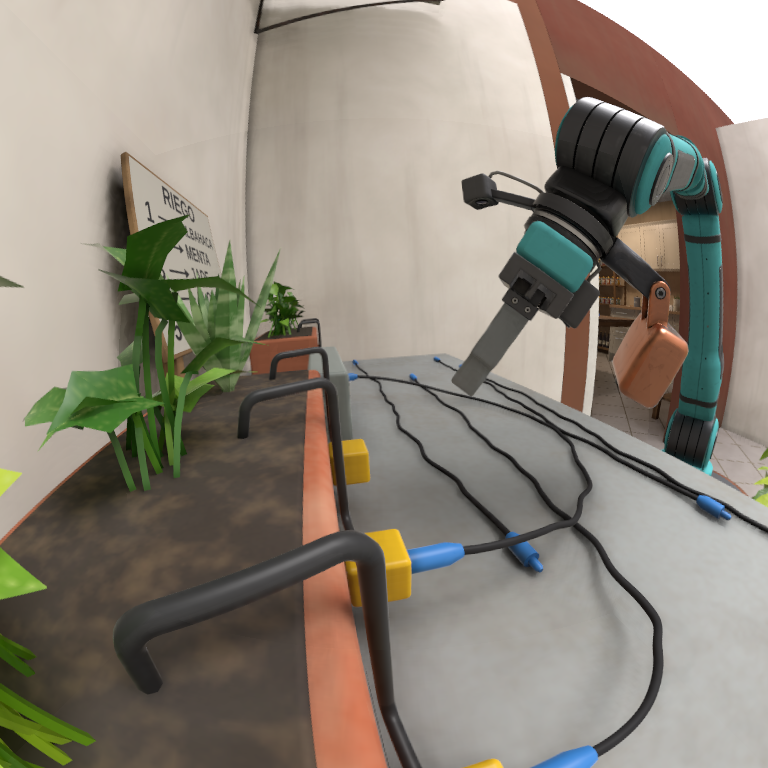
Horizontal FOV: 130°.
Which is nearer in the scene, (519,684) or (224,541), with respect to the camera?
(224,541)

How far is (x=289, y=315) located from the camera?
62.9 centimetres

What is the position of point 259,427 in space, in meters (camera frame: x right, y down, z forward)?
(-0.061, 0.021, 0.158)

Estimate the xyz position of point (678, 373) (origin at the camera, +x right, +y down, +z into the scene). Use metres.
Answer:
(1.993, -0.071, 1.681)

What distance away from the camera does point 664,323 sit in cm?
19.4

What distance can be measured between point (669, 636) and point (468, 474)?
0.797 feet

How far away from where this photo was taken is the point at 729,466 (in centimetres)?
133.4

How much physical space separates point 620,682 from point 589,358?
1494 mm

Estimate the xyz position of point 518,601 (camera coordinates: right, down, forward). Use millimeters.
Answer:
(82, 133, 167)

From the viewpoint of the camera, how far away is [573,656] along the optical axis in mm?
118

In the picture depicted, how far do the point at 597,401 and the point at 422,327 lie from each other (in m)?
2.58

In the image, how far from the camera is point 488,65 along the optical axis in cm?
92.2

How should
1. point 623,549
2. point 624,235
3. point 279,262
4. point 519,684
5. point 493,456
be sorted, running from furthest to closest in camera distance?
point 624,235 → point 279,262 → point 493,456 → point 623,549 → point 519,684

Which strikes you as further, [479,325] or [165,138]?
[479,325]

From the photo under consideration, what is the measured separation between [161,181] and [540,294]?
438mm

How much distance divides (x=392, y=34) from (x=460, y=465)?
1.54 meters

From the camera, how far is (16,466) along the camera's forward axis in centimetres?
12.0

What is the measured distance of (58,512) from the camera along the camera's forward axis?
7.4 cm

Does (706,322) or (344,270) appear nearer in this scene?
(706,322)

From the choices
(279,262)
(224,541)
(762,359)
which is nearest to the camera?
(224,541)

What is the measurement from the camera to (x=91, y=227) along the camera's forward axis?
207 millimetres

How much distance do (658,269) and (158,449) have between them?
18.517 feet

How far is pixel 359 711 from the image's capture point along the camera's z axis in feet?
0.12
